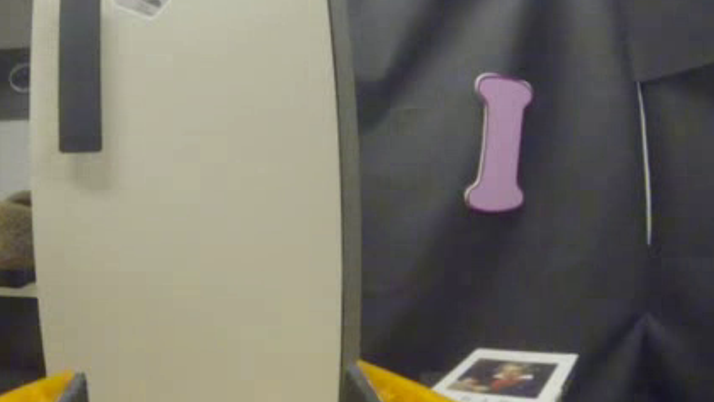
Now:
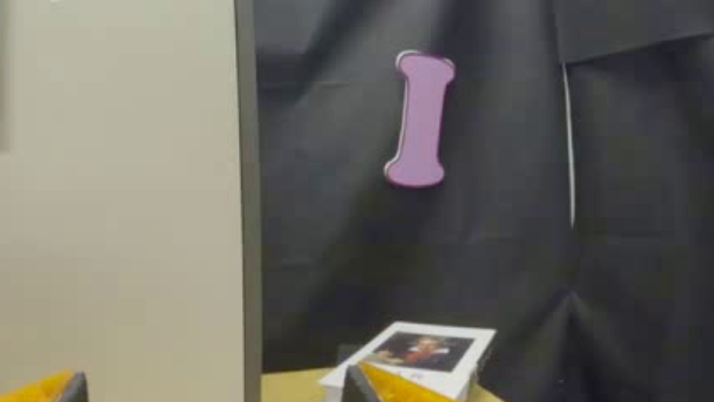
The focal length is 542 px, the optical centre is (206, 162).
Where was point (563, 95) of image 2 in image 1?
[639, 115]
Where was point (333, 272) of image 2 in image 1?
[414, 298]
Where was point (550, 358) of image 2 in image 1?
[623, 379]
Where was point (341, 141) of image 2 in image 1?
[422, 167]
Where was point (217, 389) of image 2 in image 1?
out of view
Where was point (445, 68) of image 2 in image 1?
[522, 90]
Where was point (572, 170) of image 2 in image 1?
[647, 190]
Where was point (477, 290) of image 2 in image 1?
[559, 316]
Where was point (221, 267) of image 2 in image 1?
[318, 297]
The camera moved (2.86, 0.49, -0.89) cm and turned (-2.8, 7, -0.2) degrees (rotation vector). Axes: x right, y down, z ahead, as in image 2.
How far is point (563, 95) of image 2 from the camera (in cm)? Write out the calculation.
Same point in image 1: (639, 115)
Lens distortion: too large to triangulate
Depth by eye ≈ 94.2 cm
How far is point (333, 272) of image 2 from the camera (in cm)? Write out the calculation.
Same point in image 1: (414, 298)
Lens distortion: too large to triangulate
Depth by eye ≈ 98.7 cm
